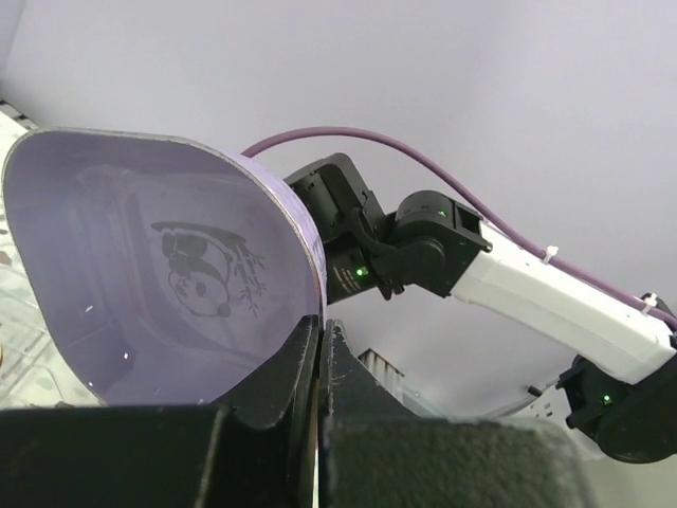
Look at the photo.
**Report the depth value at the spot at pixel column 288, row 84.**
0.549 m

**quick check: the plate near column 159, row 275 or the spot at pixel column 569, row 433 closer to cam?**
the plate near column 159, row 275

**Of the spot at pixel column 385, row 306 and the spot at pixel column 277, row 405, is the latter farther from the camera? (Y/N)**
N

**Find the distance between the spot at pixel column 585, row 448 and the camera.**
0.402 m

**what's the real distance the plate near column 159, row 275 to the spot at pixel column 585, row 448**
0.429 m

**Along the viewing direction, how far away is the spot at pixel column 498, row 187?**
0.586 m

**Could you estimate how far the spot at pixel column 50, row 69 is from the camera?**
0.577 m

